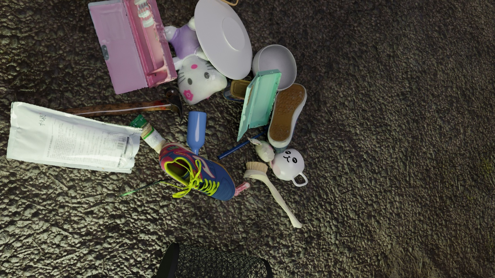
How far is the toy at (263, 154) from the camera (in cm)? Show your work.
Edges: (249, 138), (271, 167)
Real size across the line of sight: about 10.4 cm
Apparent size = sqrt((271 - 249)^2 + (167 - 138)^2) = 36 px
Focal length: about 350 px
Distance from the camera = focal length * real size / apparent size = 350 * 10.4 / 36 = 101.1 cm
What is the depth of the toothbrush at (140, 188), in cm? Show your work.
Edges: (116, 196), (170, 178)
Real size across the line of sight: about 14.5 cm
Apparent size = sqrt((170 - 116)^2 + (196 - 178)^2) = 57 px
Distance from the camera = focal length * real size / apparent size = 350 * 14.5 / 57 = 89.0 cm
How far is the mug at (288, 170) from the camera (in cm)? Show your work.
Edges: (269, 164), (304, 165)
Real size across the line of sight: about 10.1 cm
Apparent size = sqrt((304 - 269)^2 + (165 - 164)^2) = 35 px
Distance from the camera = focal length * real size / apparent size = 350 * 10.1 / 35 = 101.0 cm
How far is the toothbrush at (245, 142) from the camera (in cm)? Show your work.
Edges: (218, 159), (268, 127)
Real size across the line of sight: about 17.0 cm
Apparent size = sqrt((268 - 218)^2 + (159 - 127)^2) = 59 px
Distance from the camera = focal length * real size / apparent size = 350 * 17.0 / 59 = 100.8 cm
